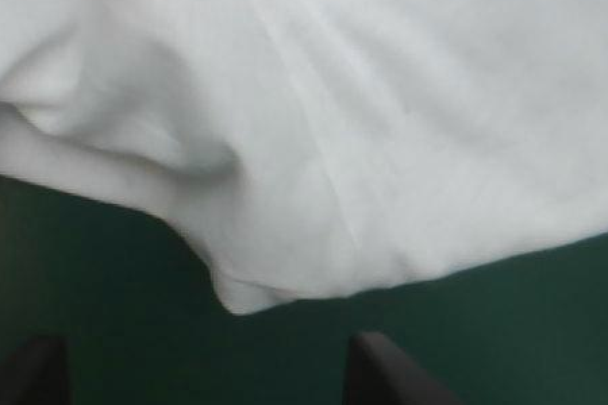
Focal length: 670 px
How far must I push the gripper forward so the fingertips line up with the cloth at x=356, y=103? approx. 2.5 in
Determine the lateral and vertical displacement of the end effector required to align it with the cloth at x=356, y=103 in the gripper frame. 1.4 in right, then 1.5 in up
